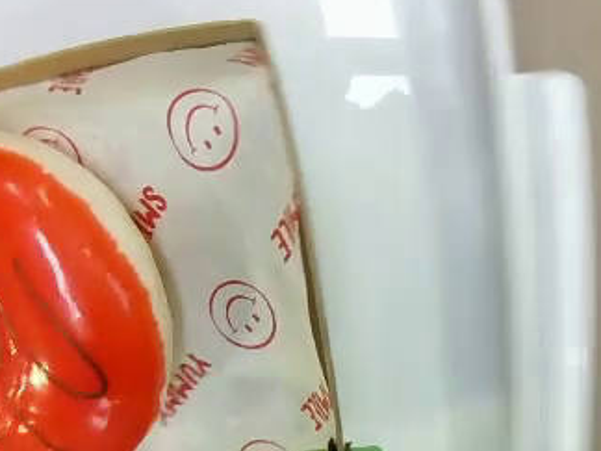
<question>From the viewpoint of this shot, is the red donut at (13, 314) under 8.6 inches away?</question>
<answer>yes</answer>
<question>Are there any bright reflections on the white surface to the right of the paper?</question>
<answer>Yes, there are bright white reflections near the top of the white surface.</answer>
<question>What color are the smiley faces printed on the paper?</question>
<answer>The smiley faces are red.</answer>
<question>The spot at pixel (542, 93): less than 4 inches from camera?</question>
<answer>no</answer>
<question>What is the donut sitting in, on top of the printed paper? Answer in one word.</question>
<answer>Box</answer>
